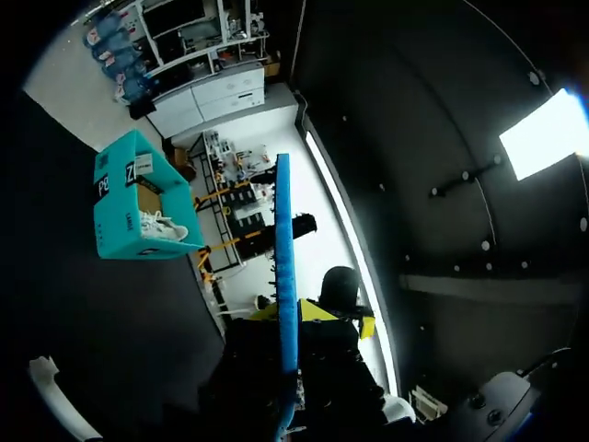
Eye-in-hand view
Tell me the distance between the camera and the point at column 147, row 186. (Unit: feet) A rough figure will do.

2

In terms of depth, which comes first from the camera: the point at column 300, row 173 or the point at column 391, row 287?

point at column 391, row 287

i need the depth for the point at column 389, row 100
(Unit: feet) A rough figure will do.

7

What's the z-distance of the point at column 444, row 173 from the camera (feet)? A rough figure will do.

6

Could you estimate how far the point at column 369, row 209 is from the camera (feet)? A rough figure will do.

10

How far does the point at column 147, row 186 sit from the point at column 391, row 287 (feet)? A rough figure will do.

12

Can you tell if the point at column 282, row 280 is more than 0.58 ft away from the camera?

no

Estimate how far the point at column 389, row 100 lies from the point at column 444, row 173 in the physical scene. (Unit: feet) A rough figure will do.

4

